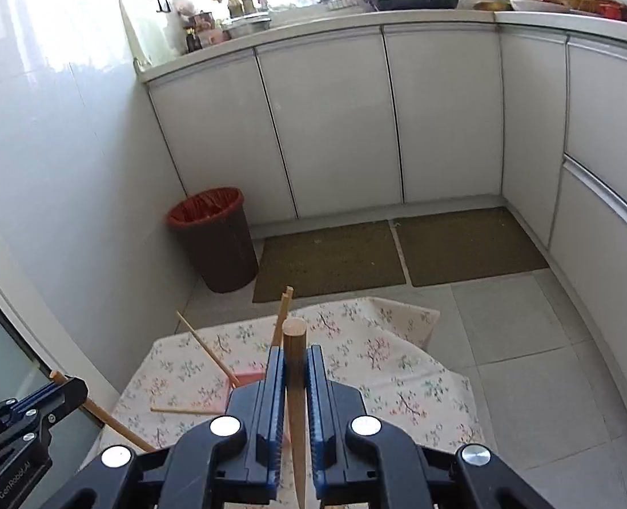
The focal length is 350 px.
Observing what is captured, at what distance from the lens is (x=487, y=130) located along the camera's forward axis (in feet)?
3.571

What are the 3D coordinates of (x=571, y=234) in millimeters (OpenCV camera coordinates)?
(702, -65, 769)

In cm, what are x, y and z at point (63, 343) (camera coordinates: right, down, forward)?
(-43.1, 14.9, 48.1)

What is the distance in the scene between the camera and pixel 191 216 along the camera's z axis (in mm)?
1187

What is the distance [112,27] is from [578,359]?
1656 millimetres

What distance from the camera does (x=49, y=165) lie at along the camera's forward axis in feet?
1.996

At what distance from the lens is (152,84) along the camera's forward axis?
3.351 feet

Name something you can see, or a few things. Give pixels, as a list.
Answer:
- pink holder (248, 377)

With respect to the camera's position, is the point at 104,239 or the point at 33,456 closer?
the point at 33,456

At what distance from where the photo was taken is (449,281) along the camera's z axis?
1036 mm

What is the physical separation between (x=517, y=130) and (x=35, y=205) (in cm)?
136.5

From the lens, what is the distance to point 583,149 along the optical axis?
63.7 cm

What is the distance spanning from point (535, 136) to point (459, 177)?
375 millimetres

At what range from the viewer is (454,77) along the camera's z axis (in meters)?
0.989

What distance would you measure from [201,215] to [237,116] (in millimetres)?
374

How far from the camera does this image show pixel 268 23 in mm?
1267

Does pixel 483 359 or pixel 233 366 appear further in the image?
pixel 483 359

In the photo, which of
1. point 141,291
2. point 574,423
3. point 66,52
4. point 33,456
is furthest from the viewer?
point 141,291
